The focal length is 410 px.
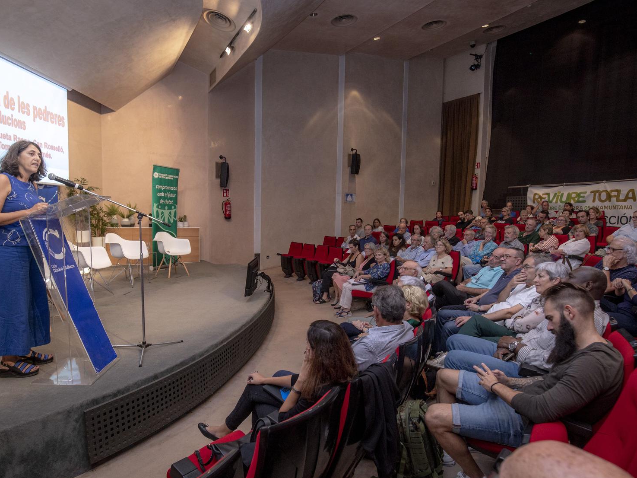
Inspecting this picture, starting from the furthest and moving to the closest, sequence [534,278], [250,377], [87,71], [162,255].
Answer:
[162,255] > [87,71] > [534,278] > [250,377]

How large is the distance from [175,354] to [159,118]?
6939 millimetres

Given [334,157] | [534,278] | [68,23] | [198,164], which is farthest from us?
[334,157]

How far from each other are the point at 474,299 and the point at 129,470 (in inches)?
125

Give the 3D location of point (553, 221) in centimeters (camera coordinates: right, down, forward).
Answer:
(367, -27, 688)

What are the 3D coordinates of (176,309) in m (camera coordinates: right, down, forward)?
(-1.50, 0.74, 4.14)

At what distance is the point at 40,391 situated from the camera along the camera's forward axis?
206 centimetres

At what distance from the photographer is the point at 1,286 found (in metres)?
2.16

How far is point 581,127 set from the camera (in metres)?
9.43

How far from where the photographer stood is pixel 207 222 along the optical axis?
883 centimetres

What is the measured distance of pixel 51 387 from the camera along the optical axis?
2.12 meters

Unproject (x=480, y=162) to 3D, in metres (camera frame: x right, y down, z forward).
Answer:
(4.19, -1.99, 11.35)

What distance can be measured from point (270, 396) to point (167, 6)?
5256mm

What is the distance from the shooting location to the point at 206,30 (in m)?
7.21

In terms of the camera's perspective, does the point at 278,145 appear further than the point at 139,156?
Yes

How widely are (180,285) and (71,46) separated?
11.4 ft

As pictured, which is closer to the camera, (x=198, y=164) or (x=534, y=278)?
(x=534, y=278)

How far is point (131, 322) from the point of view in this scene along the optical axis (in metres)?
3.53

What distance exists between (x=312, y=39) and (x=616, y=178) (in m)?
6.98

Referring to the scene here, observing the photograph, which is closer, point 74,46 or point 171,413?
point 171,413

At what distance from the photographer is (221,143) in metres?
9.04

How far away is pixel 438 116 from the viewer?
12.1m

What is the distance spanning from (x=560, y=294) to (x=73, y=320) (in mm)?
2463
